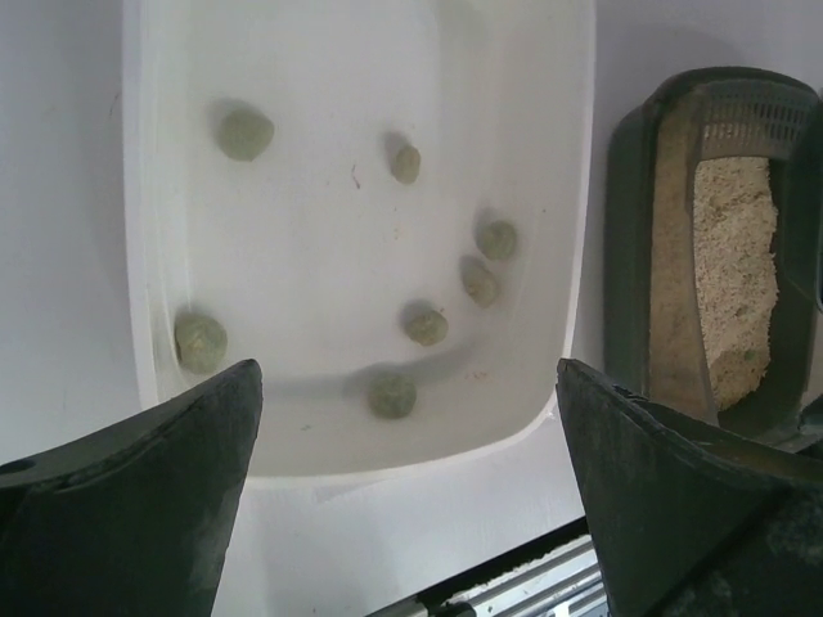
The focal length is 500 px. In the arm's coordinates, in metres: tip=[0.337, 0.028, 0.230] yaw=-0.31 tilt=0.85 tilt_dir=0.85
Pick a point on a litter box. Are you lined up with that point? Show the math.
Litter box: pixel (298, 244)
Where the gripper would land if it went straight down: (283, 304)
Error right in the picture ~ 0.012 m
Error up in the picture ~ 0.041 m
Picture right, in the arm's axes = (cos(yaw), sin(yaw)) = (cos(-0.31), sin(-0.31)) = (0.952, -0.305)
Picture up, in the arm's axes = (-sin(yaw), cos(yaw)) = (0.305, 0.952)
Move = error right * picture right + error up * picture up = 0.012 * (0.952, -0.305) + 0.041 * (0.305, 0.952) = (0.024, 0.035) m
New position = tip + move = (0.337, 0.028) + (0.024, 0.035) = (0.361, 0.063) m
Distance to move = sqrt(0.024**2 + 0.035**2) = 0.042 m
Lined up (within 0.02 m)? 0.042 >= 0.02, so no
